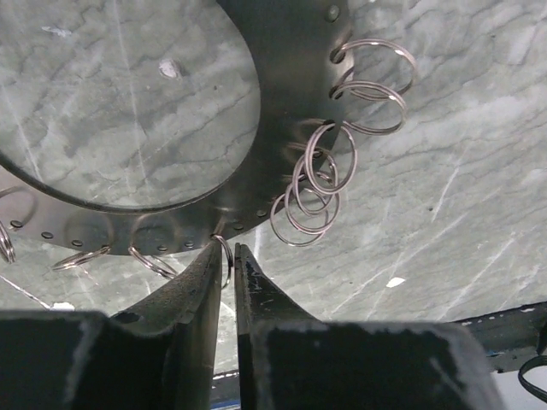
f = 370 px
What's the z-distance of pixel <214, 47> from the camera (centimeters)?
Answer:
9.8
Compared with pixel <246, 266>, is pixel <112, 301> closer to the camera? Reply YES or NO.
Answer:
NO
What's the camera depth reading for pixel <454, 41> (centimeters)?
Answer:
10.8
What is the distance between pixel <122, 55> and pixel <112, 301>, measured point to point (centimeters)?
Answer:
13.2
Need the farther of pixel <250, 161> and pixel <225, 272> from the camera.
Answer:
pixel <225, 272>
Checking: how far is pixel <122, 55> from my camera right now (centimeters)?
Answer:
9.6
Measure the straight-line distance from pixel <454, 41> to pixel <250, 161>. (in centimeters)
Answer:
6.9
